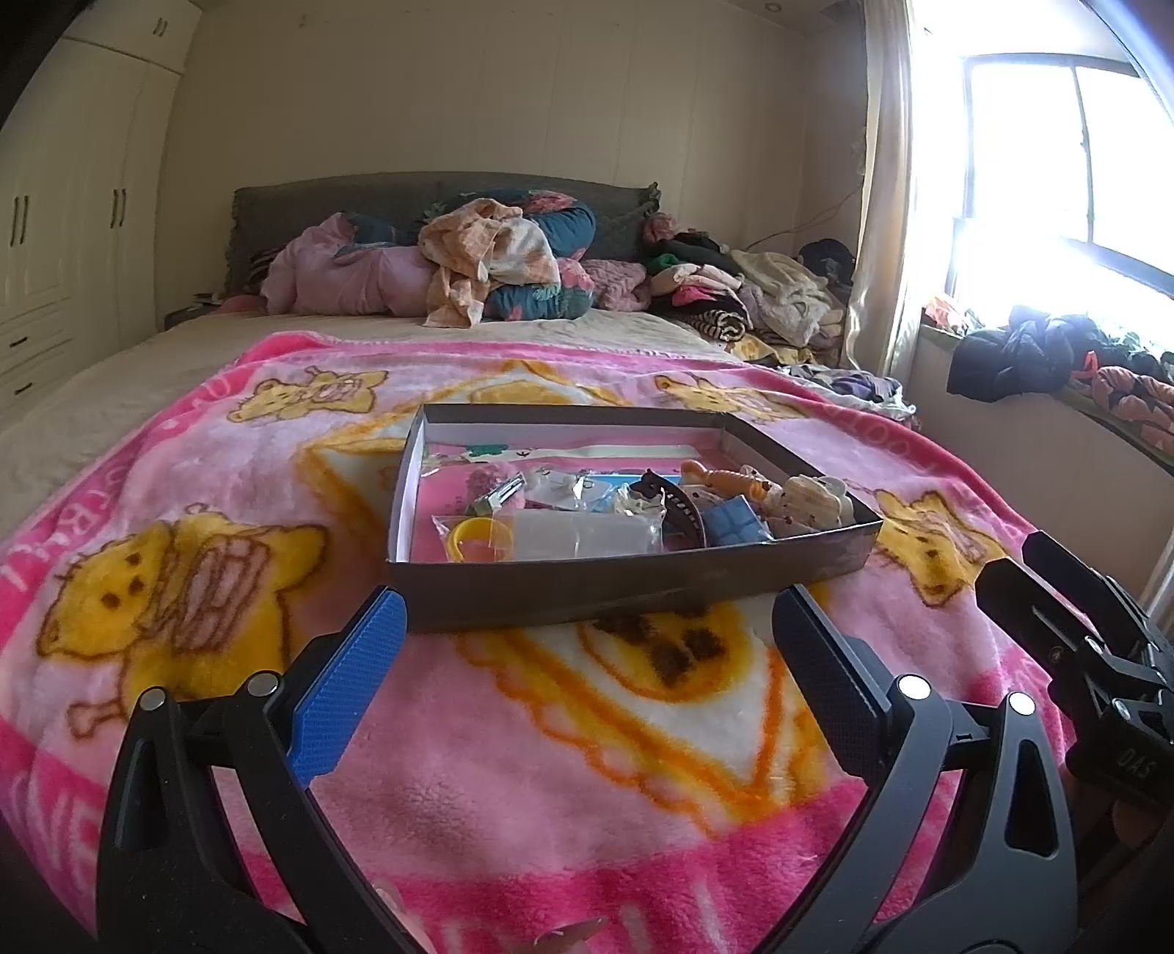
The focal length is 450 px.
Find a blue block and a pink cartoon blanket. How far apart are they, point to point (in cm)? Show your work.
Blue block: pixel (737, 523), depth ≈ 24.8 cm
Pink cartoon blanket: pixel (514, 742), depth ≈ 15.3 cm
Difference in the image plane ≈ 13.7 cm
Depth difference = 24.8 - 15.3 = 9.5 cm
Straight-line distance = √(difference in the image plane² + depth difference²) = √(13.7² + 9.5²) = 16.7 cm
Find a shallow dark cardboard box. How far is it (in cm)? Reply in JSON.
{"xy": [630, 580], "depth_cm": 20.8}
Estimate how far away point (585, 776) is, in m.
0.14
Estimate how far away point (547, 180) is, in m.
1.88
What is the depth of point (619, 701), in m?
0.18
